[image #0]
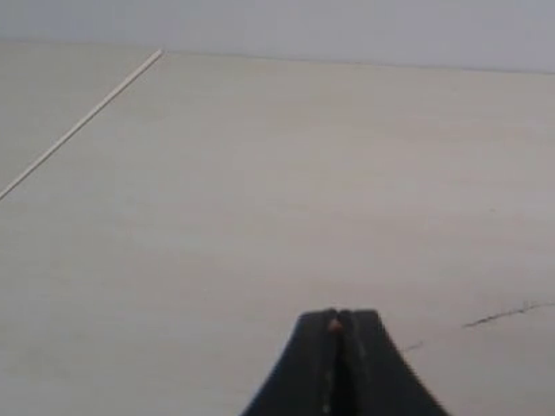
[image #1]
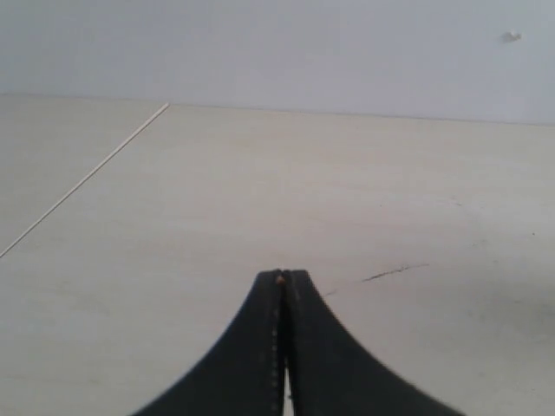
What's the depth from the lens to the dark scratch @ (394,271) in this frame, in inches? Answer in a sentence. The dark scratch @ (394,271) sits about 15.4 inches away.
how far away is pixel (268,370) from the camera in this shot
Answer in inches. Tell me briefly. Looks like 2.8 inches.
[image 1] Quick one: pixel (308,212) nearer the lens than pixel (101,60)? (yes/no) Yes
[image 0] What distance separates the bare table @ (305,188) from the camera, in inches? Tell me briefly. About 19.9 inches from the camera.
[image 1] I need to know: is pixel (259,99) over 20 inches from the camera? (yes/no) Yes
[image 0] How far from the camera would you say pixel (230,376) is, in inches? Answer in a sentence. I'd estimate 14.2 inches.
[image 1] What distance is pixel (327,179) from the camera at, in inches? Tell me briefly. 20.9 inches or so.
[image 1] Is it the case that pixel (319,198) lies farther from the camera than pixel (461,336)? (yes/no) Yes
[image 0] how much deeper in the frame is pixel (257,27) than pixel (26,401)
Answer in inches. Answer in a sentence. Pixel (257,27) is farther by 12.8 inches.
